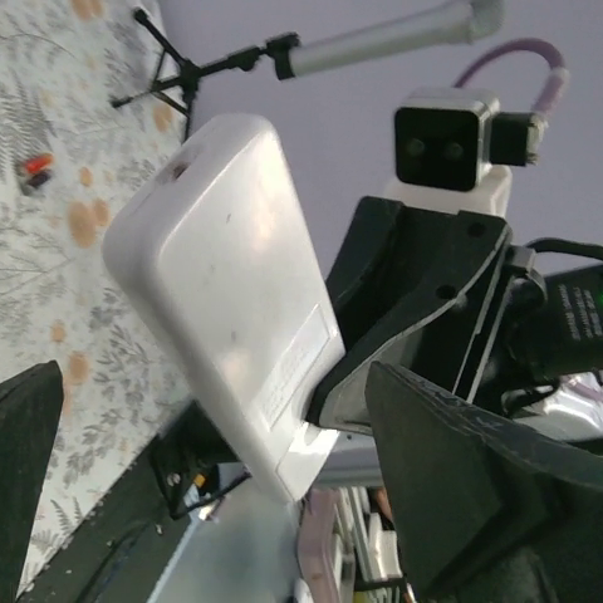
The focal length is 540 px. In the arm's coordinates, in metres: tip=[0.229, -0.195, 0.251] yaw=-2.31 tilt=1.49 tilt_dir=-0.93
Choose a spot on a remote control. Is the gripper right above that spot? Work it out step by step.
Remote control: pixel (229, 327)
Where the gripper would land: (215, 375)
Offset right in the picture: about -0.015 m (as if seen from straight overhead; perspective puts the point's pixel right of the landing spot)
Offset up in the picture: about 0.006 m
Picture right, in the arm's axes = (cos(yaw), sin(yaw)) = (cos(-2.31), sin(-2.31)) = (-0.674, -0.739)
Picture up, in the arm's axes = (-sin(yaw), cos(yaw)) = (0.739, -0.674)
Move = offset right * picture right + offset up * picture up = -0.015 * (-0.674, -0.739) + 0.006 * (0.739, -0.674) = (0.015, 0.007) m
Target = tip + move = (0.229, -0.195) + (0.015, 0.007) = (0.244, -0.188) m
Distance to move = sqrt(0.015^2 + 0.007^2) = 0.017 m
Lined up (within 0.02 m)? 0.017 < 0.02, so yes
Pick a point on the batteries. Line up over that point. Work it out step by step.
Batteries: pixel (33, 167)
Where the gripper would land: (215, 375)
Offset right in the picture: about 0.125 m (as if seen from straight overhead; perspective puts the point's pixel left of the landing spot)
Offset up in the picture: about 0.271 m
Picture right, in the arm's axes = (cos(yaw), sin(yaw)) = (cos(-2.31), sin(-2.31)) = (-0.674, -0.739)
Picture up, in the arm's axes = (-sin(yaw), cos(yaw)) = (0.739, -0.674)
Move = offset right * picture right + offset up * picture up = 0.125 * (-0.674, -0.739) + 0.271 * (0.739, -0.674) = (0.116, -0.275) m
Target = tip + move = (0.229, -0.195) + (0.116, -0.275) = (0.345, -0.470) m
Distance to move = sqrt(0.116^2 + (-0.275)^2) = 0.298 m
Lined up before moving (within 0.02 m)? 0.298 >= 0.02, so no
